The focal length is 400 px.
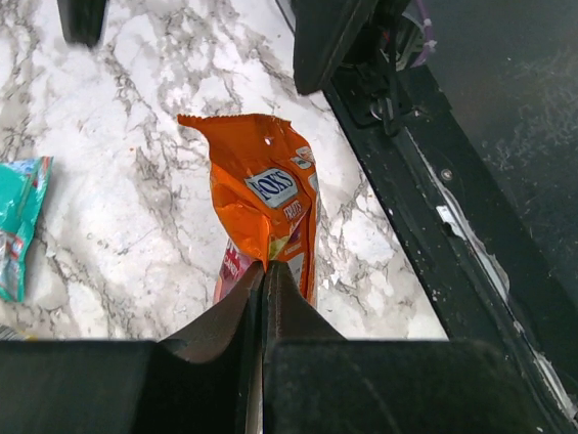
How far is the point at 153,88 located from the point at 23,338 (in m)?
0.273

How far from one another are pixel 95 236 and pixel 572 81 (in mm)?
560

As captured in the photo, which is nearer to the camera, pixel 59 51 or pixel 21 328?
pixel 21 328

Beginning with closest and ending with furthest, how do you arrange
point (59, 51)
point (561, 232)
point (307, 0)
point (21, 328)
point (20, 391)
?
point (20, 391)
point (307, 0)
point (21, 328)
point (561, 232)
point (59, 51)

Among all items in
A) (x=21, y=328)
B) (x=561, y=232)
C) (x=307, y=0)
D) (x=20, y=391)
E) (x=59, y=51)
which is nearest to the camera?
(x=20, y=391)

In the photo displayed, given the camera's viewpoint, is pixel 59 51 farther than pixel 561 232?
Yes

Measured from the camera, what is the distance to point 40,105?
41.7 cm

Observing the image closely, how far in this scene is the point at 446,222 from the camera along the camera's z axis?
0.400 metres

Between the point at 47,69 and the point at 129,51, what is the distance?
0.089m

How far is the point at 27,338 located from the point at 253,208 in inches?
11.52

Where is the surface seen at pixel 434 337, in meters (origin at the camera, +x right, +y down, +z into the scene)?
(0.131, 0.108, 0.359)

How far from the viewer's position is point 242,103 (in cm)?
43.6

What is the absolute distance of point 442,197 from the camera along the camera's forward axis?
410 mm

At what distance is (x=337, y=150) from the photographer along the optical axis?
1.385 ft

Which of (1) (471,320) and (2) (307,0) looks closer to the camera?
(2) (307,0)

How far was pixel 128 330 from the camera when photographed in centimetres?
34.3

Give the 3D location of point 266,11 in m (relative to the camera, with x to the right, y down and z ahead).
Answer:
(-0.027, -0.249, 0.487)

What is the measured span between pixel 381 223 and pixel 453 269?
0.082 metres

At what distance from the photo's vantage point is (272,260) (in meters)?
0.142

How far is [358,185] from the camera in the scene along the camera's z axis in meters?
0.409

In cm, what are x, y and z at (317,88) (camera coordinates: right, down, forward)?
(1.0, -4.3, 13.5)

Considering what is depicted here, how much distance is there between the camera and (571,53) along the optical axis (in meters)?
0.493

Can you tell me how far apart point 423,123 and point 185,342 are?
0.420 meters
